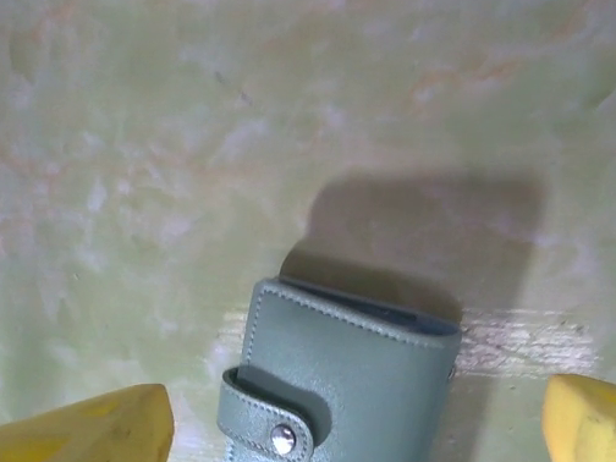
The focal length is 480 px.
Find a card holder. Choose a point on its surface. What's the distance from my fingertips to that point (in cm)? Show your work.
Where the fingertips would meet: at (357, 403), depth ~ 9.3 cm
Card holder: at (345, 400), depth ~ 16.4 cm
Forward = object depth - fingertip depth = 16.4 - 9.3 = 7.1 cm
Right of the fingertips ~ -0.3 cm
Down from the fingertips ~ 2.7 cm
Straight-line distance = sqrt(forward**2 + right**2 + down**2) = sqrt(7.1**2 + (-0.3)**2 + 2.7**2) = 7.6 cm
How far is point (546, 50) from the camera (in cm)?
15.0
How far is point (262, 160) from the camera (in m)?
0.179
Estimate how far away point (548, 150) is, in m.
0.155
